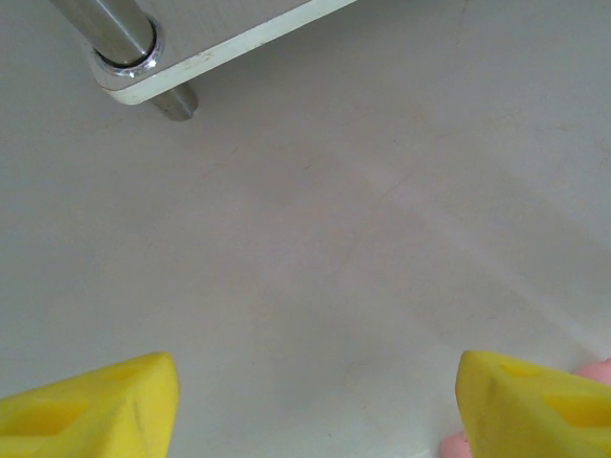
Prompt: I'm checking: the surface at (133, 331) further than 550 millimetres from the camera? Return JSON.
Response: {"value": false}

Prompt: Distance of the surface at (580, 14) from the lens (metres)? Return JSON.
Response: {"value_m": 0.240}

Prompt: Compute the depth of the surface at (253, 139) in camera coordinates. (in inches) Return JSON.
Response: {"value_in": 9.4}

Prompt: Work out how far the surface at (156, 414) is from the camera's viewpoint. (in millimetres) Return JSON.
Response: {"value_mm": 84}

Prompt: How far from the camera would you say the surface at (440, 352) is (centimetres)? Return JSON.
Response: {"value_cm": 22.2}

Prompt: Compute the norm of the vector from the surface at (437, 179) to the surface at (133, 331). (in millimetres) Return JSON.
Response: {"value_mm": 191}

